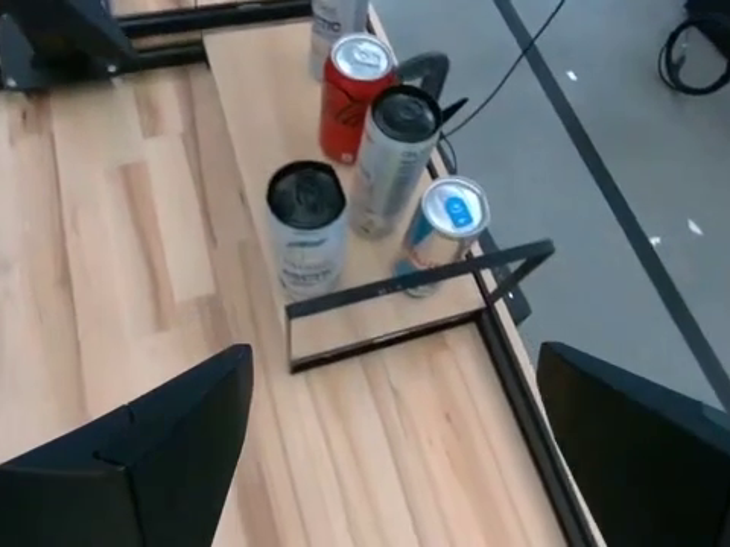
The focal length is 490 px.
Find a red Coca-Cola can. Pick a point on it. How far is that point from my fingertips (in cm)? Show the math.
Where the fingertips would meet: pixel (401, 360), depth ~ 10.9 cm
Red Coca-Cola can: pixel (361, 63), depth ~ 42.4 cm
Ahead = object depth - fingertip depth = 42.4 - 10.9 = 31.5 cm
Right of the fingertips ~ -0.4 cm
Down from the fingertips ~ -20.3 cm
Straight-line distance = sqrt(ahead**2 + right**2 + down**2) = sqrt(31.5**2 + (-0.4)**2 + (-20.3)**2) = 37.5 cm
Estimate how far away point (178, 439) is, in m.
0.071
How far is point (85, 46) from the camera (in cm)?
18.4
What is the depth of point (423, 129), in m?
0.363
